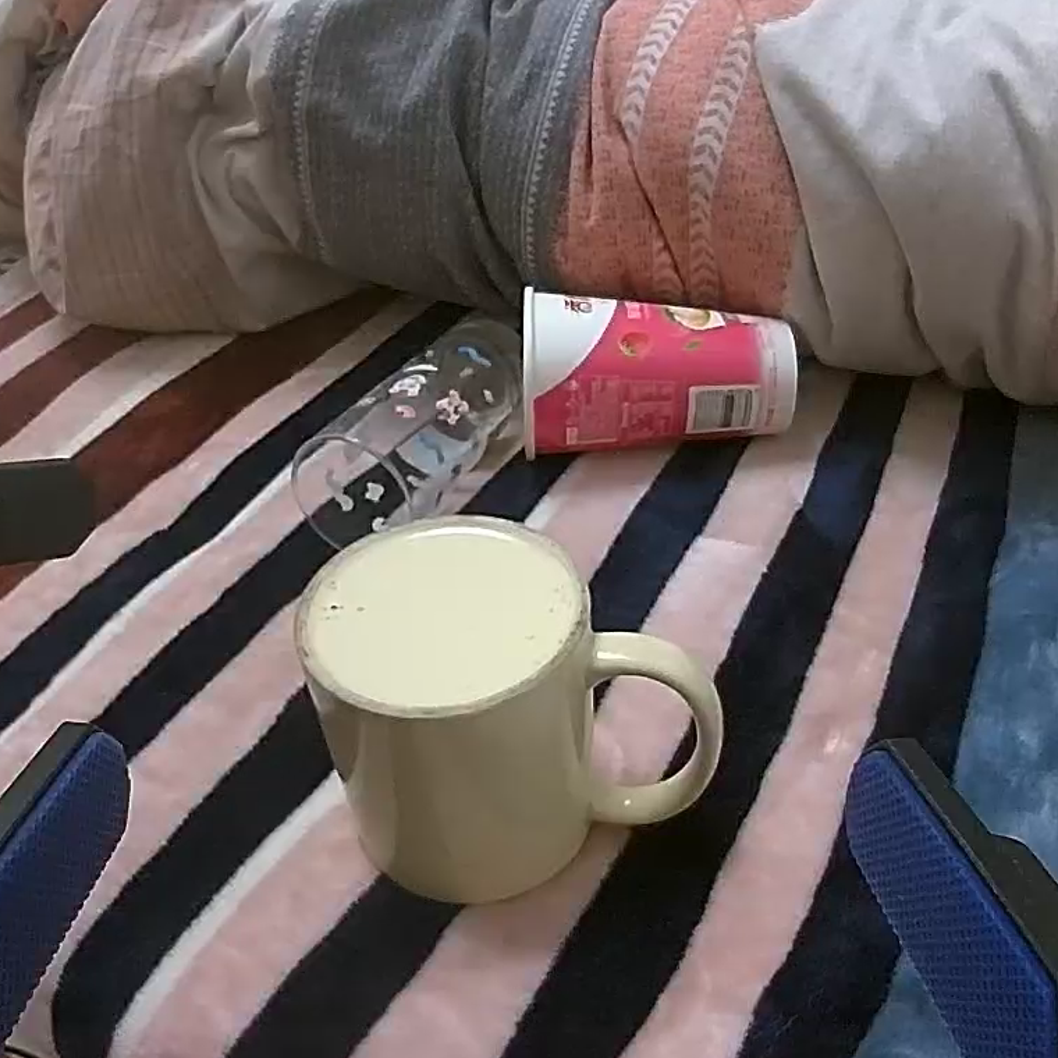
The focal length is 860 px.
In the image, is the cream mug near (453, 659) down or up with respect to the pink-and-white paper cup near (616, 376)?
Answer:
down
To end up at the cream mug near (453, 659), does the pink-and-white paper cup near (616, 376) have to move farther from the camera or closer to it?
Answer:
closer
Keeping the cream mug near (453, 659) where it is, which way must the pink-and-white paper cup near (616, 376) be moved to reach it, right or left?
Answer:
left
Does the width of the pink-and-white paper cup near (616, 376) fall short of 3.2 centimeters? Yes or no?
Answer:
no
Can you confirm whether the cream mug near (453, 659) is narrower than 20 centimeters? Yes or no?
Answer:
yes
